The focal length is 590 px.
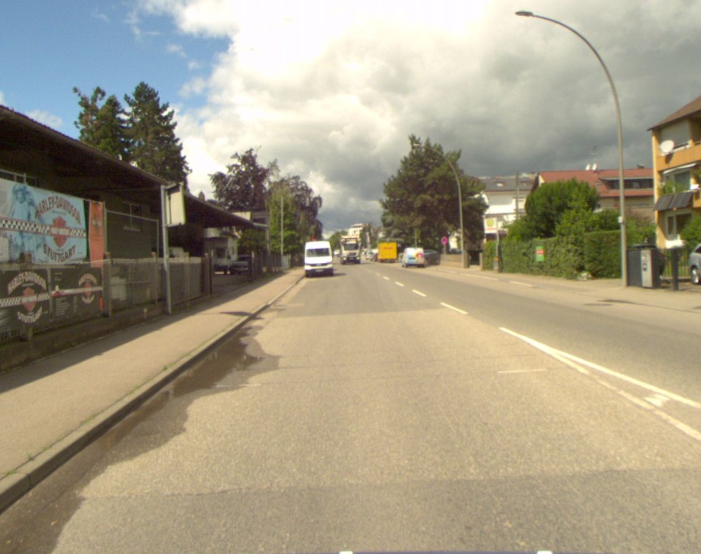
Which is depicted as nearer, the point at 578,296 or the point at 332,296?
the point at 578,296

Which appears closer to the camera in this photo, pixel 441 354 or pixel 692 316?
pixel 441 354

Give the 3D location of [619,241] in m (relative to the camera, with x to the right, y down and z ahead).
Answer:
(11.45, -1.53, 25.07)

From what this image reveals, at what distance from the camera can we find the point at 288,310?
1859cm

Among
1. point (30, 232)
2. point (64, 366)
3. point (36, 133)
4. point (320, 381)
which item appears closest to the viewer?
point (320, 381)

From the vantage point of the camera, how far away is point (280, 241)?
63.4m

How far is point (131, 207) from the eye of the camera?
27.9 metres

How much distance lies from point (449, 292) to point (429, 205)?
33.8 meters

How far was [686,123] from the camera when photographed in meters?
36.4

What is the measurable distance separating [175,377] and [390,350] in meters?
3.59

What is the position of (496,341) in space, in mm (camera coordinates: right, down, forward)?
(2571, 1129, 10459)

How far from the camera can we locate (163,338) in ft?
38.0

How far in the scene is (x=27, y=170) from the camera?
16.8 m

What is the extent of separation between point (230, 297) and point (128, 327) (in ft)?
33.6

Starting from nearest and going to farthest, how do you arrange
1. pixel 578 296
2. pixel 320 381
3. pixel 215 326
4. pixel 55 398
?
1. pixel 55 398
2. pixel 320 381
3. pixel 215 326
4. pixel 578 296

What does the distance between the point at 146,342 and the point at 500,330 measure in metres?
6.85

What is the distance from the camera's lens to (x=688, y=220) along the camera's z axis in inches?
1543

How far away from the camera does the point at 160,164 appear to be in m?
70.3

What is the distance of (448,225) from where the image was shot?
5572 centimetres

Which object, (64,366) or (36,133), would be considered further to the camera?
(36,133)

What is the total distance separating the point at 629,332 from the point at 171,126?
66.8 metres

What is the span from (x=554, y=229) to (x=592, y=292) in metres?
8.32

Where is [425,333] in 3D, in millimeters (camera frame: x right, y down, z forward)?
(1494, 1131, 11908)
